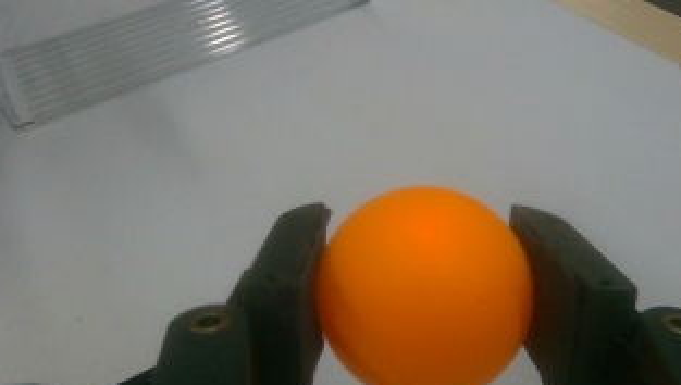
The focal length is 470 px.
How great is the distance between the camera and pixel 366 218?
0.269ft

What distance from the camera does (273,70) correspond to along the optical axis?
31.2 centimetres

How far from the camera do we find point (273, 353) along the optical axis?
7.1cm

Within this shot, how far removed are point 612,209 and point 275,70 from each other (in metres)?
0.215

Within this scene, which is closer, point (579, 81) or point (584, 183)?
point (584, 183)

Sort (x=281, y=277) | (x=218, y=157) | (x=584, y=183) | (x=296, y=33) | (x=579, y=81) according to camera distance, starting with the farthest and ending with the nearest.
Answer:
(x=296, y=33)
(x=579, y=81)
(x=218, y=157)
(x=584, y=183)
(x=281, y=277)

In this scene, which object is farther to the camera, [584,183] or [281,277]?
[584,183]

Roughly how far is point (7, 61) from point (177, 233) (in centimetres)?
20.4

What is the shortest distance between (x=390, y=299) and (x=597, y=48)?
1.019ft

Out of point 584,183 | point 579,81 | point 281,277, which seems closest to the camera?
point 281,277

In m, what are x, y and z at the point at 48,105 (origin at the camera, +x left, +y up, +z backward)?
(0.175, 0.052, -0.298)

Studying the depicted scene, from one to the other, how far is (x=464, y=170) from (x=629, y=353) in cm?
18.6

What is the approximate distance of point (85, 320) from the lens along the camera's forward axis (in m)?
0.204

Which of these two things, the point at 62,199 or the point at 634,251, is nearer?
the point at 634,251

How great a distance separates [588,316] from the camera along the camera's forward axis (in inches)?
2.59

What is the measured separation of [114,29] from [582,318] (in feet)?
1.215

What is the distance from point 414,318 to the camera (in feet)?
0.230

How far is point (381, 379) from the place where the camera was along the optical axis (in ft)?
0.245

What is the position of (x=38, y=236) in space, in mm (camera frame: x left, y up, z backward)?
(145, -21, -236)

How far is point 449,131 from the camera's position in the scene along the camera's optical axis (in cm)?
26.5

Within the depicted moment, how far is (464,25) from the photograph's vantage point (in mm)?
336

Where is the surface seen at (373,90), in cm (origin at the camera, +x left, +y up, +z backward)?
(-2.1, 6.3, -29.3)

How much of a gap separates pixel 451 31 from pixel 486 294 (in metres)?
0.297
